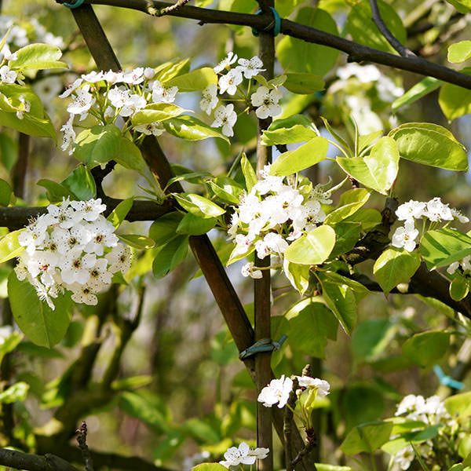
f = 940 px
| longest extent of the white blossom @ [238, 456] | 2.4 cm. |
| true length of the green leaf @ [429, 146] | 5.5 cm. |
| breadth of the young green leaf @ [38, 313] | 3.6 cm. |
| the green leaf @ [429, 146] distance to camera | 62.8 cm. |
| width of the green leaf @ [429, 146] in scene | 2.7 cm. |
